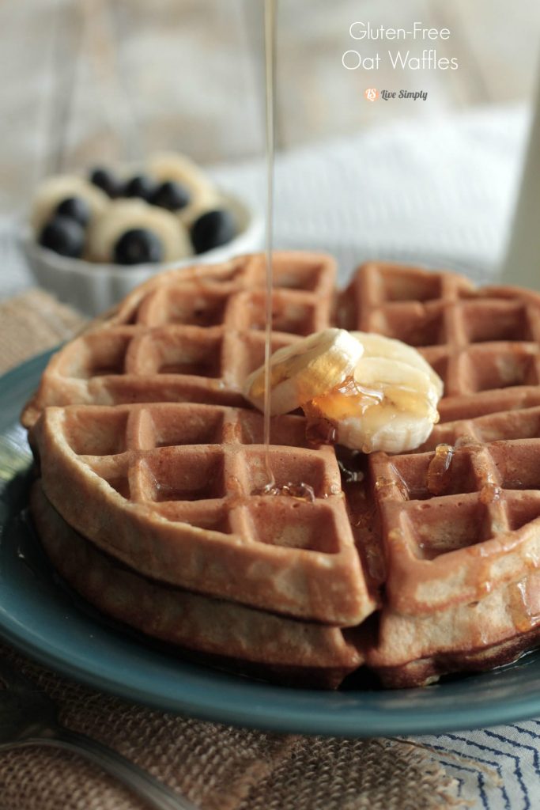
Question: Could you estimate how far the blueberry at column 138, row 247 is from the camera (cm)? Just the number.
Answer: 65.4

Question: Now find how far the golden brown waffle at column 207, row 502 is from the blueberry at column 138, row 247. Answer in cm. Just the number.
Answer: 24.5

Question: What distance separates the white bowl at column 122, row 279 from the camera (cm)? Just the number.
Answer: 65.3

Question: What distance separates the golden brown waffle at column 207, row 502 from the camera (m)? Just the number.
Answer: 0.430

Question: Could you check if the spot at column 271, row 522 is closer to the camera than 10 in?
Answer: no

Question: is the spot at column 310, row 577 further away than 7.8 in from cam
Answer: yes

